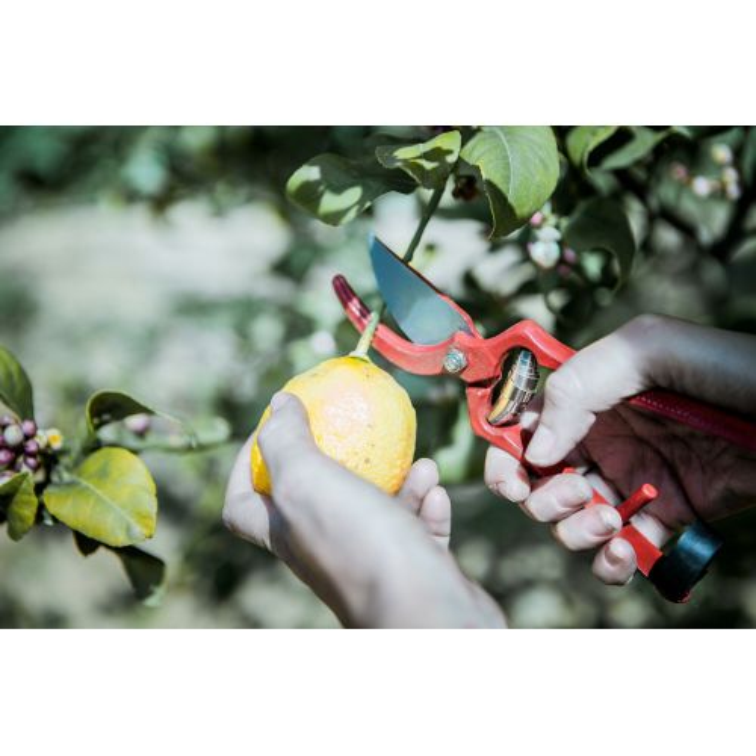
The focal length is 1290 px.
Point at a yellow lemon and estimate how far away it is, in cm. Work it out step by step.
Position in the image: (353, 421)
Endpoints: (266, 408), (415, 434)
Size in the image = √((415 - 266)² + (434 - 408)²) = 151 px
Real size ≈ 6.8 cm
Distance = focal length × real size / size in the image = 1290 × 6.8 / 151 = 58.1 cm
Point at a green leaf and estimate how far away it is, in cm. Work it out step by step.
Position in the image: (342, 186)
Endpoints: (286, 191), (413, 182)
Size in the image = √((413 - 286)² + (191 - 182)²) = 127 px
Real size ≈ 6.3 cm
Distance = focal length × real size / size in the image = 1290 × 6.3 / 127 = 64.0 cm
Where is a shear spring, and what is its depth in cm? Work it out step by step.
Position in the image: (516, 389)
Endpoints: (499, 424), (532, 354)
Size in the image = √((532 - 499)² + (424 - 354)²) = 77 px
Real size ≈ 3.7 cm
Distance = focal length × real size / size in the image = 1290 × 3.7 / 77 = 62.0 cm
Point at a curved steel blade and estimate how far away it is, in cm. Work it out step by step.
Position in the image: (413, 298)
Endpoints: (371, 239), (448, 337)
Size in the image = √((448 - 371)² + (337 - 239)²) = 125 px
Real size ≈ 6.3 cm
Distance = focal length × real size / size in the image = 1290 × 6.3 / 125 = 65.0 cm
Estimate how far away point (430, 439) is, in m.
0.74
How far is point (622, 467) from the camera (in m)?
0.70
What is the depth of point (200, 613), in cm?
84.1
